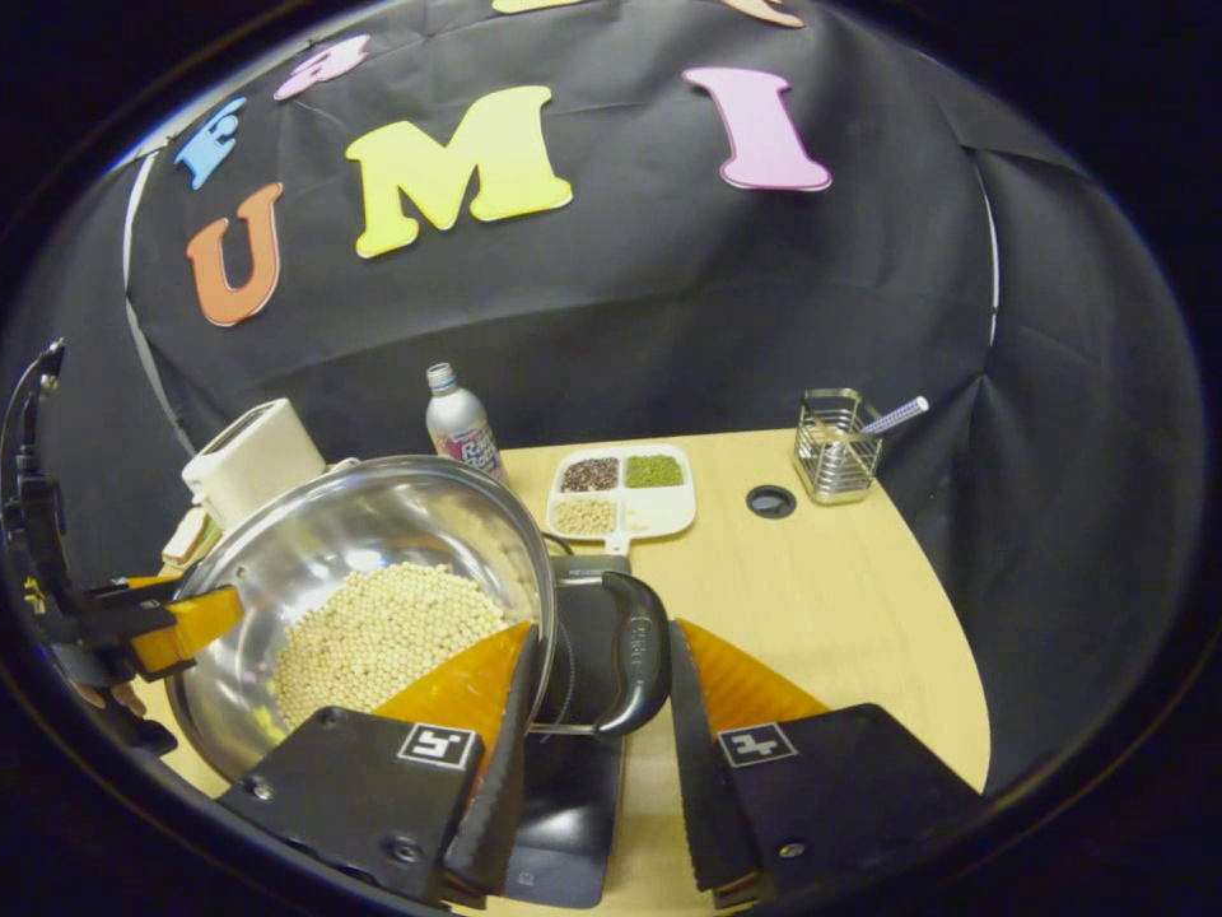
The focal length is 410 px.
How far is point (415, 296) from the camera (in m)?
0.565
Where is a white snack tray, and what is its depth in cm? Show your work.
Location: (656, 511)
Edges: (546, 505), (694, 495)
Size in pixels = √((694 − 546)² + (505 − 495)²) = 148 px
Actual size ≈ 16.4 cm
Distance from the camera = focal length × actual size / size in pixels = 410 × 16.4 / 148 = 45.4 cm
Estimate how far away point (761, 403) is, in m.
0.633
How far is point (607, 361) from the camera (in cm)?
62.1
